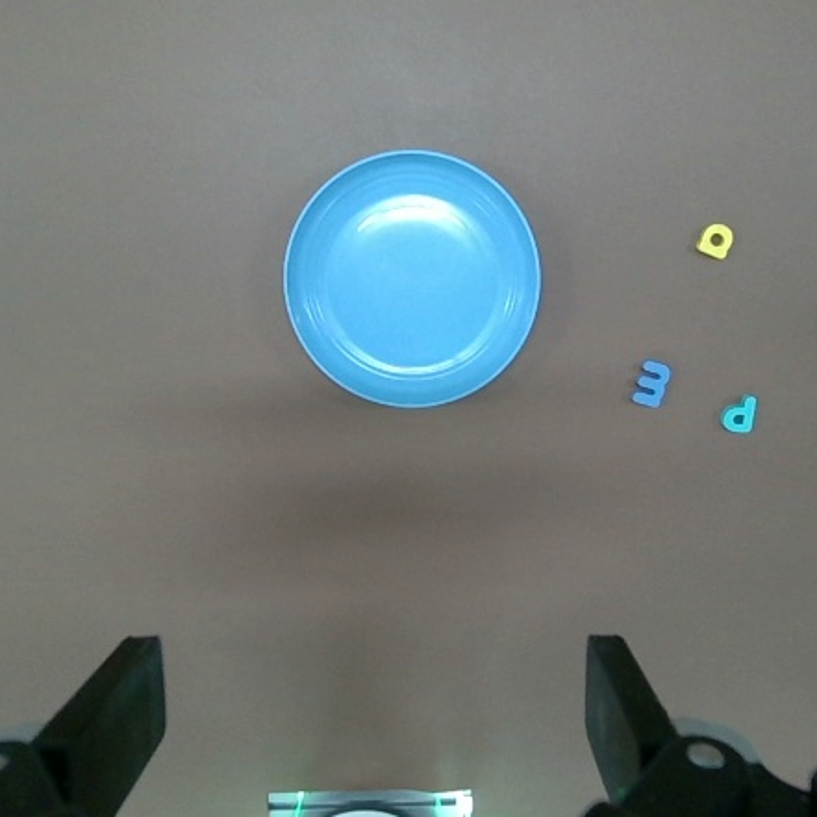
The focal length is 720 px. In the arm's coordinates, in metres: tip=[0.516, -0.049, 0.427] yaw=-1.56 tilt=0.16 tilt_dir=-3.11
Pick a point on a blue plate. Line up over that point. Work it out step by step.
Blue plate: pixel (410, 256)
Going straight down, the gripper lands at: (406, 328)
Error right in the image ≈ 0.005 m
Error up in the image ≈ 0.057 m
Image right, in the arm's axes = (cos(yaw), sin(yaw)) = (cos(-1.56), sin(-1.56)) = (0.011, -1.000)
Image up, in the arm's axes = (-sin(yaw), cos(yaw)) = (1.000, 0.011)
Move = error right · image right + error up · image up = 0.005 · (0.011, -1.000) + 0.057 · (1.000, 0.011) = (0.057, -0.004) m
Target = tip + move = (0.516, -0.049) + (0.057, -0.004) = (0.573, -0.053) m
Distance to move = √(0.057² + (-0.004)²) = 0.057 m
Lined up before the move (within 0.02 m)? 0.057 ≥ 0.02, so no
